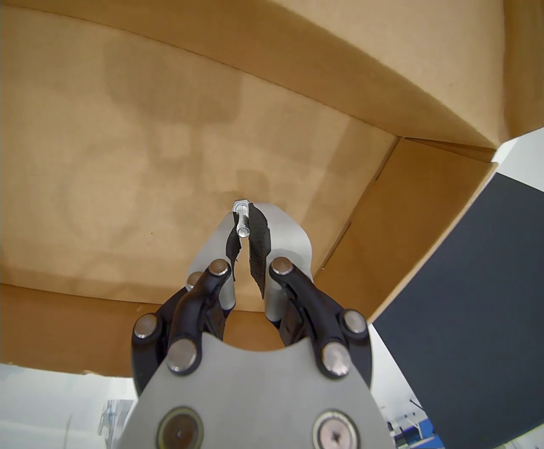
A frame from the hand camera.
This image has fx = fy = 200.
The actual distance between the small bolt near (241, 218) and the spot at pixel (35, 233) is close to 0.15 metres.
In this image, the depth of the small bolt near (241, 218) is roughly 0.13 metres.
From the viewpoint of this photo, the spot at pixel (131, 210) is 0.14 metres away.
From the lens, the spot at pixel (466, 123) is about 0.08 metres away.
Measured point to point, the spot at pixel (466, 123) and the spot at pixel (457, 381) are 0.86 metres apart.
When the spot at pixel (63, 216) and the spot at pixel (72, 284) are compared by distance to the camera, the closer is the spot at pixel (63, 216).
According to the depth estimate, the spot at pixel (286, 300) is 0.08 metres from the camera.
